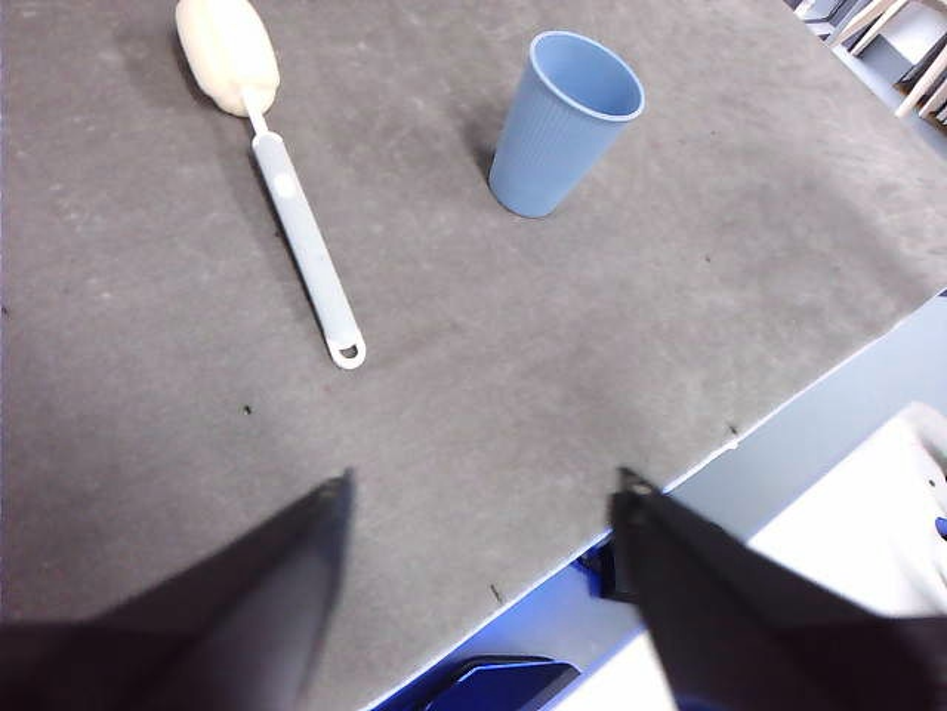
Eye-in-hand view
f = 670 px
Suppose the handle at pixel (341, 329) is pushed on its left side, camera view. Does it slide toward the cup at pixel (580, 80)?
yes
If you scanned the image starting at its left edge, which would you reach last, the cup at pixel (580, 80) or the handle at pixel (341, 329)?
the cup
